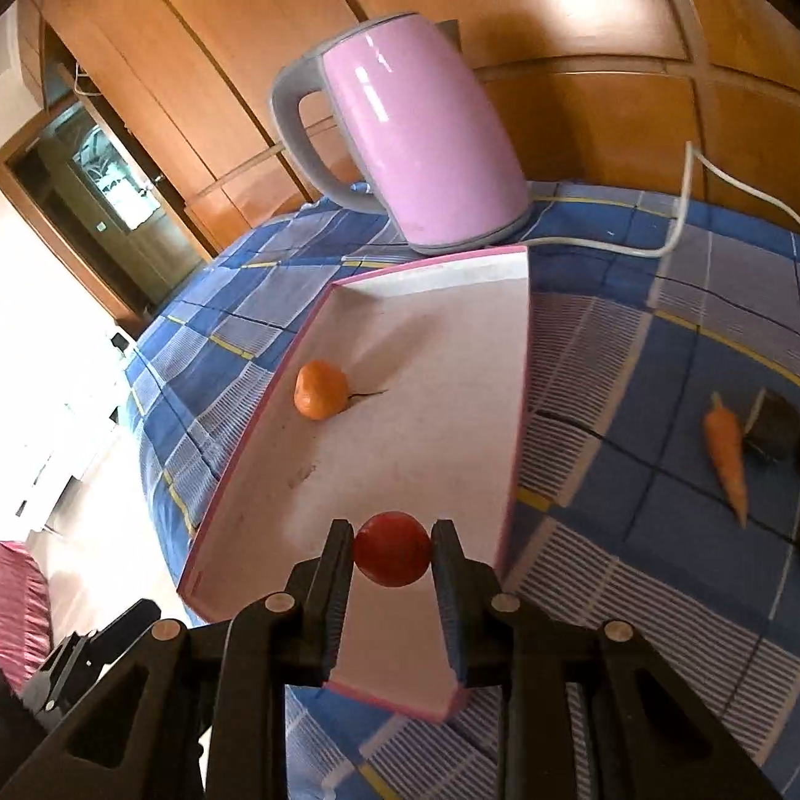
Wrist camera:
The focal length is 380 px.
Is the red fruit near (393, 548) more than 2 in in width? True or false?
False.
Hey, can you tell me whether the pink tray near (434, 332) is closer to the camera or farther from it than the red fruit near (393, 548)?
Farther.
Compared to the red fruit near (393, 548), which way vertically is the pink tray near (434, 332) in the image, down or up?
Up.
